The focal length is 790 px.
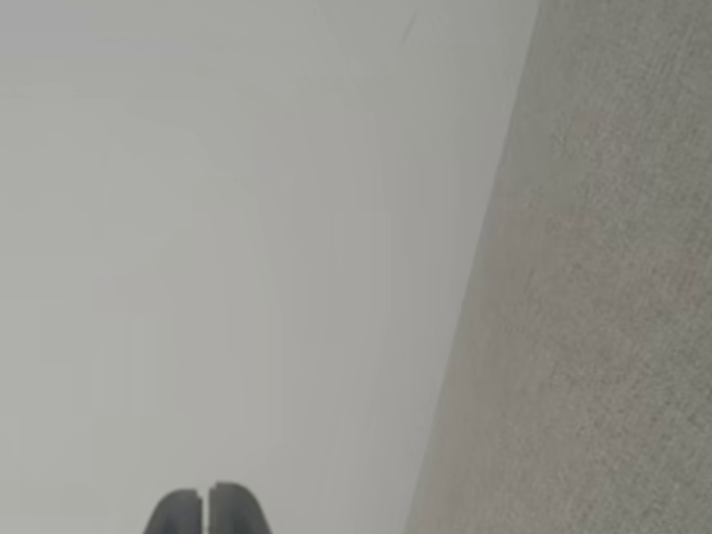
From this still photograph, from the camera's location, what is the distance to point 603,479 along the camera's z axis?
27.0cm

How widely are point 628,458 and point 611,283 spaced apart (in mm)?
58

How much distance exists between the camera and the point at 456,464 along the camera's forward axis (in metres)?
0.41

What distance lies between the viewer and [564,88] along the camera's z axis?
344 millimetres

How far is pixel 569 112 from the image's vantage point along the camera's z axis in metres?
0.34

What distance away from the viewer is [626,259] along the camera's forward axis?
0.27 m

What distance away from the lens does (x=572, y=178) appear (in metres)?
0.32

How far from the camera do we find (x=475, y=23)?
1.891 feet

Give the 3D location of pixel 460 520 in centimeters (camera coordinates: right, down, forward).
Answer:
(5.2, 12.7, 40.0)

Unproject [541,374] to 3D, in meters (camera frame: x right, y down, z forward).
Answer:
(0.071, 0.043, 0.326)

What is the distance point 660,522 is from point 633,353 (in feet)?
0.17

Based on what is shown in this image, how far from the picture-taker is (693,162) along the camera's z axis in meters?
0.25

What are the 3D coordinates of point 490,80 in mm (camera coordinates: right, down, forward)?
(89, -127, 595)

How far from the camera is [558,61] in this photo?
0.36 m
